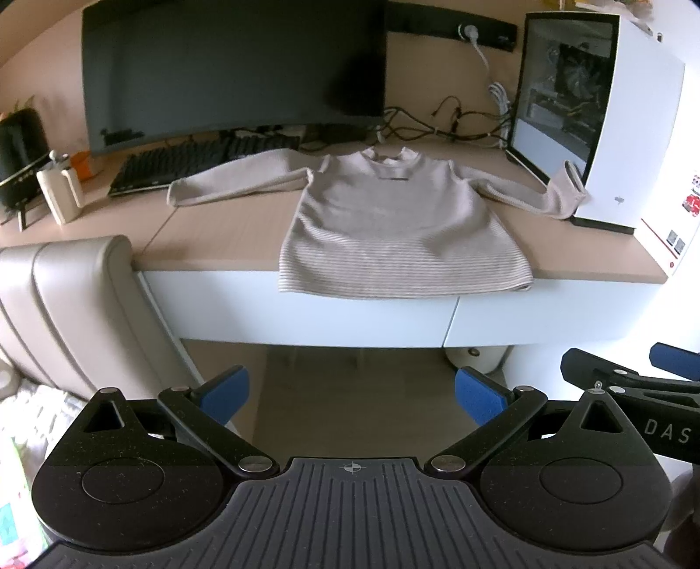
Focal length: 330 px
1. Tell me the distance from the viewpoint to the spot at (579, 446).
5.4 cm.
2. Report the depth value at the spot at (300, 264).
The spot at (300, 264) sits about 38.7 cm away.
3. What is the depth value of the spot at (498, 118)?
About 75.1 cm.
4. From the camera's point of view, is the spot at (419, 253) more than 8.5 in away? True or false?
true
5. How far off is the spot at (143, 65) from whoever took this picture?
About 47.7 cm.
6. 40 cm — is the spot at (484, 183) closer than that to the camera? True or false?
false
